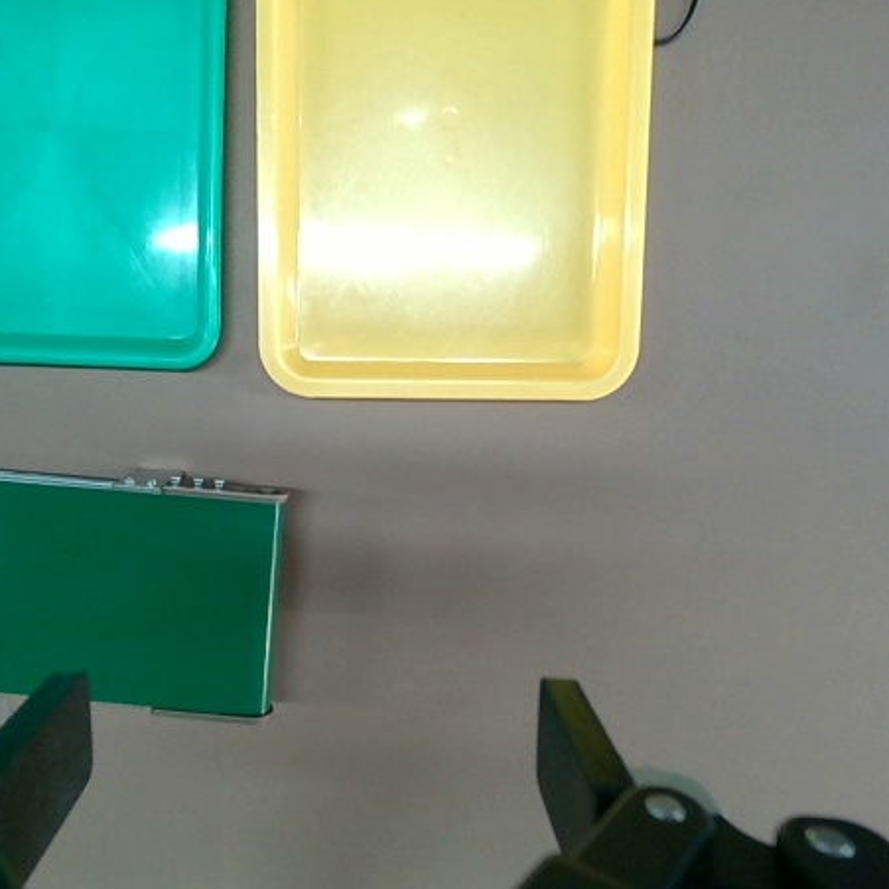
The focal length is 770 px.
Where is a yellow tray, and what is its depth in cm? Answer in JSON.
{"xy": [456, 89], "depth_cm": 53.8}
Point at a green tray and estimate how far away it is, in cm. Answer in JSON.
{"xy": [40, 79], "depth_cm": 54.2}
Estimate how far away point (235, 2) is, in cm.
53.4
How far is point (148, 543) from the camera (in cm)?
50.8
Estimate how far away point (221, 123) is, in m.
0.531
